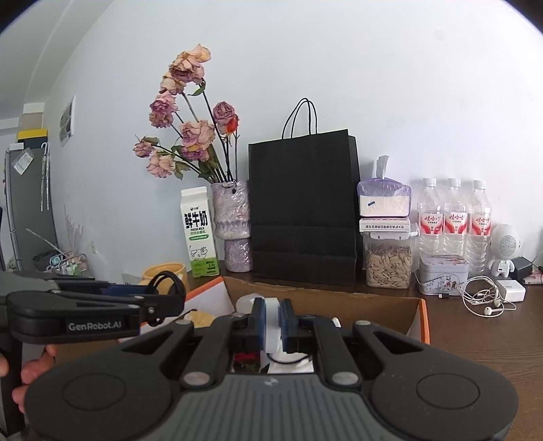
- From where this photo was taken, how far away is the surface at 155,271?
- 50.0 cm
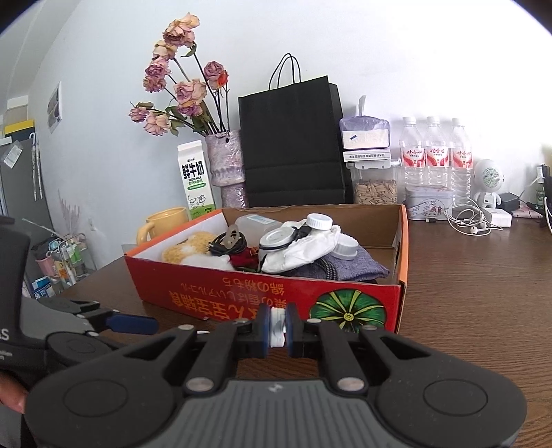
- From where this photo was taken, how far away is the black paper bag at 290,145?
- 56.5 cm
